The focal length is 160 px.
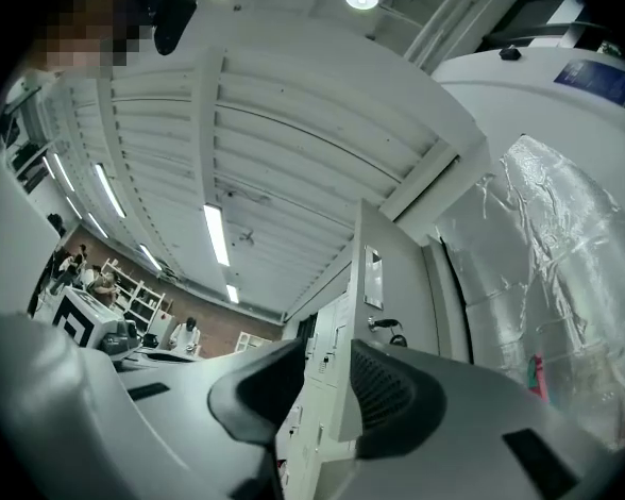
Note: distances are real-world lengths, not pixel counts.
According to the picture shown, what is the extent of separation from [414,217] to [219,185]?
2211 mm

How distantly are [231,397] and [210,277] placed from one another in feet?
16.84

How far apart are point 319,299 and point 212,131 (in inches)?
125.10

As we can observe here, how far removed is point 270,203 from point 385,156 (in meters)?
1.37

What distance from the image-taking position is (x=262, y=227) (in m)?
2.27

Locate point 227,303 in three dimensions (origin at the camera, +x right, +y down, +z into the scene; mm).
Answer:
(-2871, 1783, 4943)

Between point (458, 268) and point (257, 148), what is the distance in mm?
1785

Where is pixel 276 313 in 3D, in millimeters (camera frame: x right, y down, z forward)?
(-1282, 2240, 5420)

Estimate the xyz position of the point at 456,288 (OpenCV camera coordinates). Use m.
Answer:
(0.399, 0.104, 0.343)

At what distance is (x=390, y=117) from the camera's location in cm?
98.7

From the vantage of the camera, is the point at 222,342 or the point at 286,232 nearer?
the point at 286,232

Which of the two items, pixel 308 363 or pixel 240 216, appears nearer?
pixel 308 363

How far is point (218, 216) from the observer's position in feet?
5.49

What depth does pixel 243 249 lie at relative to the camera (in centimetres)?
281.6

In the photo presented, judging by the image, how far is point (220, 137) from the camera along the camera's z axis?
4.480ft

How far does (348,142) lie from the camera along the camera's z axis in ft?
4.04

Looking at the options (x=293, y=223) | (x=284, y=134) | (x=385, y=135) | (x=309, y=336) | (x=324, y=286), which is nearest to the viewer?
(x=385, y=135)

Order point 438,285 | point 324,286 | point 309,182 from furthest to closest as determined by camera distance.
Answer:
1. point 324,286
2. point 309,182
3. point 438,285

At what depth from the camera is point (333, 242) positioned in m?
2.21

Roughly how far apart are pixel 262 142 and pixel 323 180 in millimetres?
714

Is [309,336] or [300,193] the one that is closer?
[300,193]

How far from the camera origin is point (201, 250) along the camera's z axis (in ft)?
10.47

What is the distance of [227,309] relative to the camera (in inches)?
199.16
